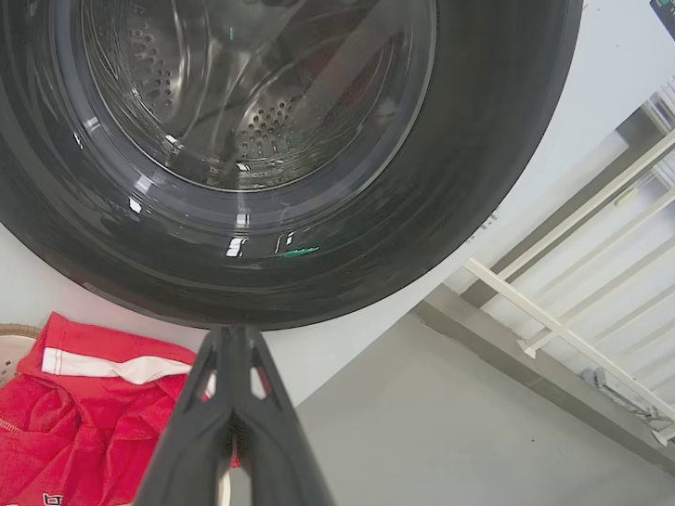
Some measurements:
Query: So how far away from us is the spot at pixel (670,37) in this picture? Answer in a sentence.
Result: The camera is 0.422m from the spot at pixel (670,37).
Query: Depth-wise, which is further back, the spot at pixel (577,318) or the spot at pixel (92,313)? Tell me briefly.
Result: Farther: the spot at pixel (577,318)
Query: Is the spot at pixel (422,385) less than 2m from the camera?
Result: yes
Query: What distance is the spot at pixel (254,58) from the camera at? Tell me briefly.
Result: 0.406m or so.
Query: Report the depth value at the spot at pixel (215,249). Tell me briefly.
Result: 0.436m.
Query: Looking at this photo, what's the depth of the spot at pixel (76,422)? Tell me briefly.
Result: About 0.394m from the camera.
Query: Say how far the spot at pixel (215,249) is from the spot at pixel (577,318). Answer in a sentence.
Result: I get 1.868m.
